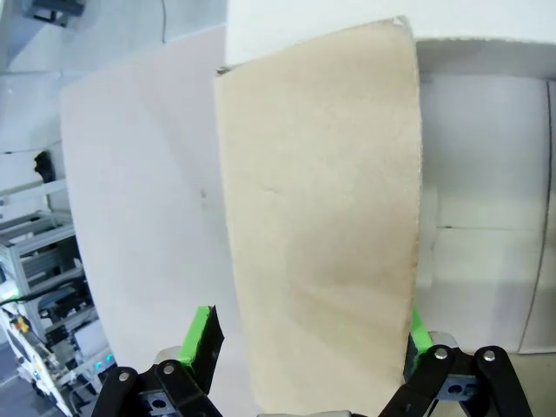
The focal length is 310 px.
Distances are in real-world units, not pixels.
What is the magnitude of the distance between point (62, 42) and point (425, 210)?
2.295m

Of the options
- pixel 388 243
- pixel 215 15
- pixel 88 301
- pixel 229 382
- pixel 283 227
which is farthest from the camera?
pixel 88 301

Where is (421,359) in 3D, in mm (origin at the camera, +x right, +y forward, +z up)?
(46, 92, -45)

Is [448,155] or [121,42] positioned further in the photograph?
[121,42]

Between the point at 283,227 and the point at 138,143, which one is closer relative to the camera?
the point at 283,227

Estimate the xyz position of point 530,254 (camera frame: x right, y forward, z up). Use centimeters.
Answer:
(20.5, 20.5, -2.5)

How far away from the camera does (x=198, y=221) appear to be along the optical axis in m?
0.339

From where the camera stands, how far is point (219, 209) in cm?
32.2

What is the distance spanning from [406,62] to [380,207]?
0.062 m

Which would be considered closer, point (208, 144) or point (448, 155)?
point (448, 155)

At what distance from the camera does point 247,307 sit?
0.202m

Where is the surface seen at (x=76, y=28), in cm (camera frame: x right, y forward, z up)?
(-127.7, 134.7, 120.3)

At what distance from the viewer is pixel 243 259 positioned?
0.625 ft

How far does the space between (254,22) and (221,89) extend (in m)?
0.045

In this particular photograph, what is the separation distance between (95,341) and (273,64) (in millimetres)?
2192

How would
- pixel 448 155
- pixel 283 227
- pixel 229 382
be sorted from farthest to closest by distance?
pixel 229 382, pixel 448 155, pixel 283 227

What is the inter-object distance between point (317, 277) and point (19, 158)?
9.675 ft

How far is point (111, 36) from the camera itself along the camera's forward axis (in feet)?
4.103

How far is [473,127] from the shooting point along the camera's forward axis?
0.658 feet

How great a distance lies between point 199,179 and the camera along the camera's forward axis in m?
0.322

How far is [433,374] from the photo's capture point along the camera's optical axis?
8.1cm

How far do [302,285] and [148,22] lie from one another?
151.1 cm

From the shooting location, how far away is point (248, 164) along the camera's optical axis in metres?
0.168
